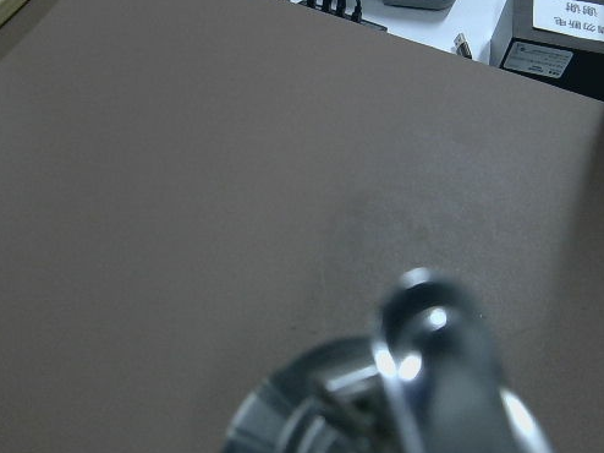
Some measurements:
Judging by eye, the surface at <225, 353> is 28.5 cm from the camera.
The offset in depth of the surface at <316, 12> relative to the surface at <475, 271> is 10.4 cm.
The additional distance from the camera to the surface at <131, 4>, beyond the surface at <12, 418>, is 14.9 cm.
From where the picture was taken, the surface at <32, 359> is about 28.0 cm away.
The z-distance from the camera to the surface at <276, 282> is 30.5 cm.
Measured point to point, the surface at <276, 282> and the surface at <225, 353> are 4.6 cm apart.
